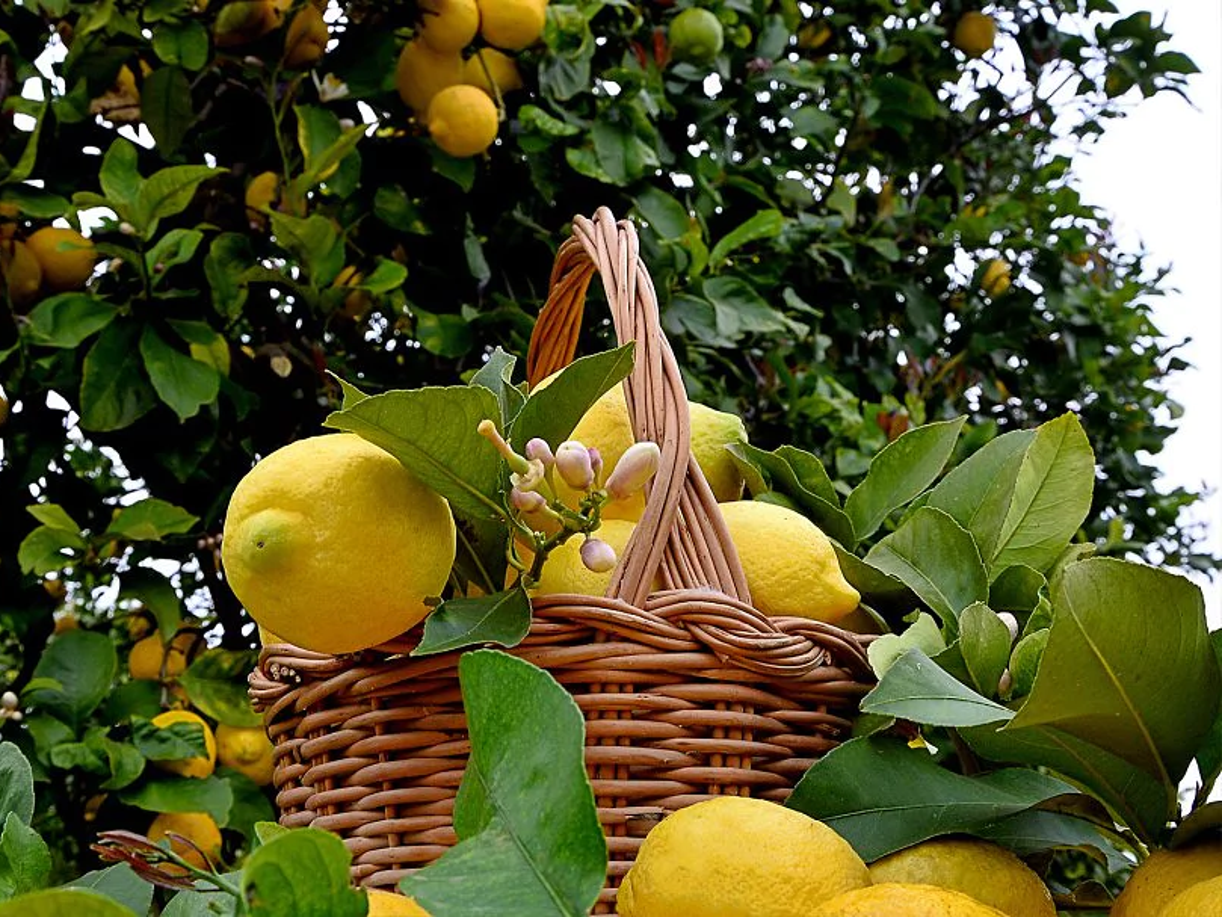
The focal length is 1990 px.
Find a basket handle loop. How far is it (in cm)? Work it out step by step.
Position in the image: (650, 405)
Edges: (579, 216), (697, 585)
Size in pixels = sqrt((697 - 579)^2 + (585 - 216)^2) = 387 px
Physical size ≈ 14.9 cm
Depth = focal length * physical size / size in pixels = 1990 * 14.9 / 387 = 76.6 cm
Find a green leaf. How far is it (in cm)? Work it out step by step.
Position in the image: (908, 795)
Edges: (787, 798), (1070, 792)
Size in pixels = sqrt((1070 - 787)^2 + (798 - 792)^2) = 283 px
Physical size ≈ 9.2 cm
Depth = focal length * physical size / size in pixels = 1990 * 9.2 / 283 = 64.7 cm
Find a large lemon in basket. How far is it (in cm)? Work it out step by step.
Position in the image: (334, 544)
Edges: (227, 520), (449, 567)
Size in pixels = sqrt((449 - 227)^2 + (567 - 520)^2) = 227 px
Physical size ≈ 7.7 cm
Depth = focal length * physical size / size in pixels = 1990 * 7.7 / 227 = 67.5 cm
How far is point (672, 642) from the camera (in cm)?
71.4
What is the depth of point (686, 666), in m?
0.716
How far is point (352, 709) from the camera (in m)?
0.752
